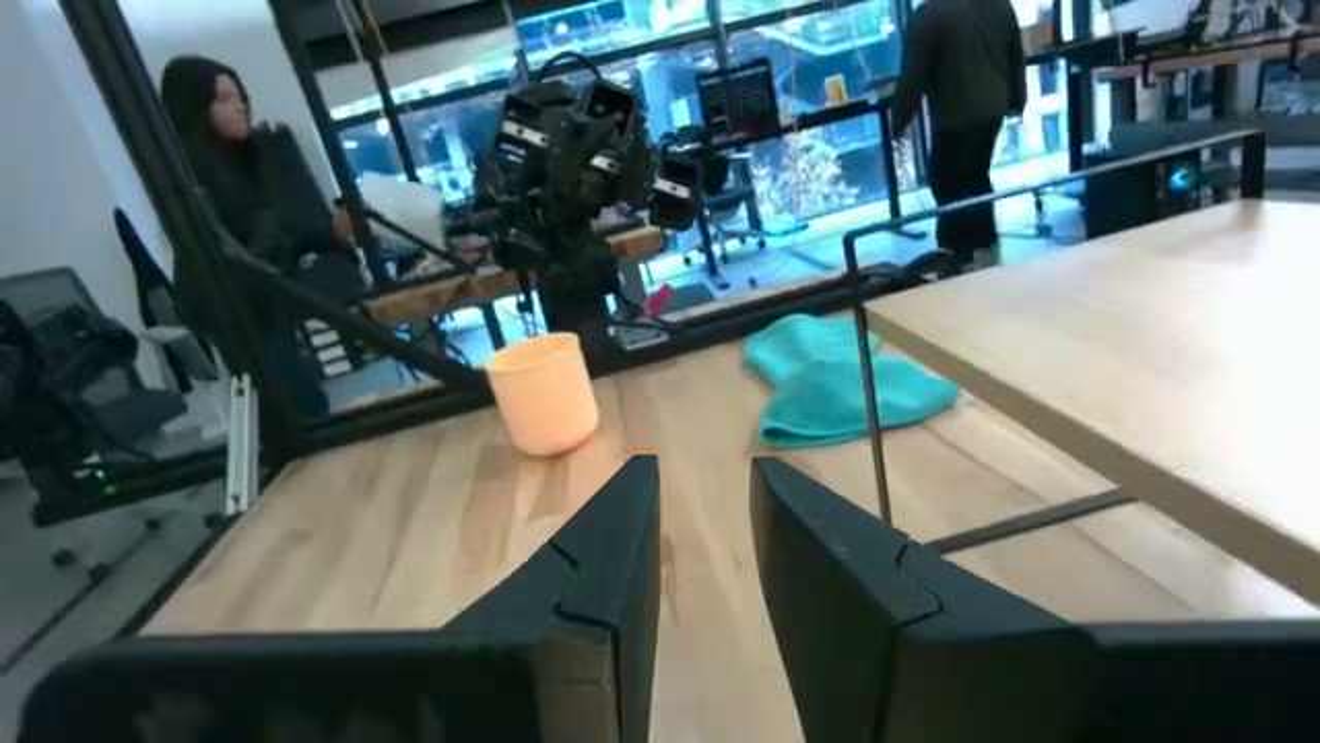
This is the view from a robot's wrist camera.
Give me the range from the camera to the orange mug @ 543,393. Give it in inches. Estimated at 22.5 in.
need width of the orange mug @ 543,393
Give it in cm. 8.2 cm or so.
